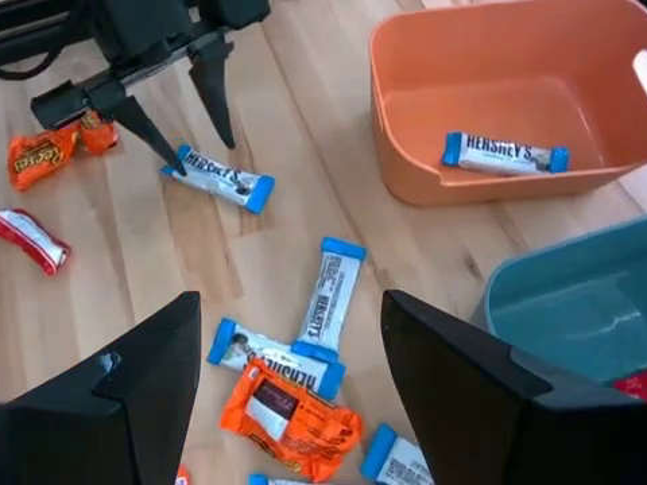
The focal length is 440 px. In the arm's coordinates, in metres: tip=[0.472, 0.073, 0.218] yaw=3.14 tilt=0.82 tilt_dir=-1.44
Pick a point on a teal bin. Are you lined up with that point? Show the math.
Teal bin: at (589, 302)
Going straight down, the gripper lands at: (323, 401)
Gap right in the picture ≈ 0.193 m
Gap up in the picture ≈ 0.065 m
Picture right, in the arm's axes = (cos(yaw), sin(yaw)) = (cos(3.14), sin(3.14)) = (-1.000, 0.002)
Picture up, in the arm's axes = (-sin(yaw), cos(yaw)) = (-0.002, -1.000)
Move = gap right · picture right + gap up · picture up = 0.193 · (-1.000, 0.002) + 0.065 · (-0.002, -1.000) = (-0.193, -0.065) m
Goal = tip + move = (0.472, 0.073) + (-0.193, -0.065) = (0.279, 0.008) m
Distance to move = √((-0.193)² + (-0.065)²) = 0.204 m
Lined up (within 0.02 m)? 0.204 ≥ 0.02, so no
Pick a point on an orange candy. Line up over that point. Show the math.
Orange candy: at (307, 430)
Going straight down, the gripper lands at: (323, 401)
Gap right in the picture ≈ -0.011 m
Gap up in the picture ≈ -0.017 m
Picture right, in the arm's axes = (cos(yaw), sin(yaw)) = (cos(3.14), sin(3.14)) = (-1.000, 0.002)
Picture up, in the arm's axes = (-sin(yaw), cos(yaw)) = (-0.002, -1.000)
Move = gap right · picture right + gap up · picture up = -0.011 · (-1.000, 0.002) + (-0.017) · (-0.002, -1.000) = (0.011, 0.017) m
Goal = tip + move = (0.472, 0.073) + (0.011, 0.017) = (0.483, 0.090) m
Distance to move = √(0.011² + 0.017²) = 0.02025 m
Already lined up (within 0.02 m)? 0.02025 ≥ 0.02, so no
